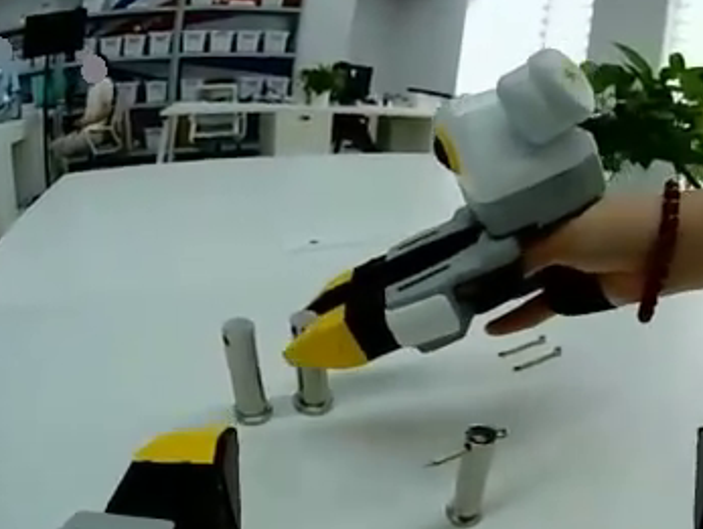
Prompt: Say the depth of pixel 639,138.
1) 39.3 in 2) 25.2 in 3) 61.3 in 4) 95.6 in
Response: 2) 25.2 in

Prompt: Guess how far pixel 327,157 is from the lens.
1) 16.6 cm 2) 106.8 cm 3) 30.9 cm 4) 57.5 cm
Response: 2) 106.8 cm

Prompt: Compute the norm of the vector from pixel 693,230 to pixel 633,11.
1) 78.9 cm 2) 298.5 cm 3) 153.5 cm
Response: 2) 298.5 cm

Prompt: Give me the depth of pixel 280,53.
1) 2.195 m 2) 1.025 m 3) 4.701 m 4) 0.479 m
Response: 3) 4.701 m

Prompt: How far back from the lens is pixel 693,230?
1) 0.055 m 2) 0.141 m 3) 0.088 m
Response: 2) 0.141 m

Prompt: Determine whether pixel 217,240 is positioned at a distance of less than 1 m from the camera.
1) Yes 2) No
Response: 1) Yes

